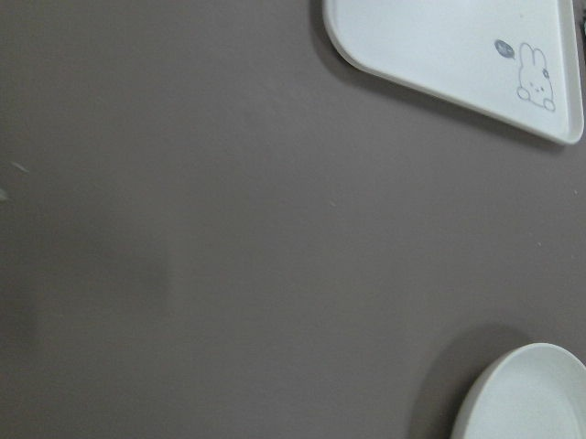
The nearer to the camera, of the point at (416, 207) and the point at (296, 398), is the point at (296, 398).
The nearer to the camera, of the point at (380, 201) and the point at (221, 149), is the point at (221, 149).
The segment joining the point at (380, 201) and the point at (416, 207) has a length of 0.03 m.
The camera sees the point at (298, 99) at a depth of 0.29 m.
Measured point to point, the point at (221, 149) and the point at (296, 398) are 0.16 m apart.
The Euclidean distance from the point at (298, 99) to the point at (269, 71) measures 0.03 m.
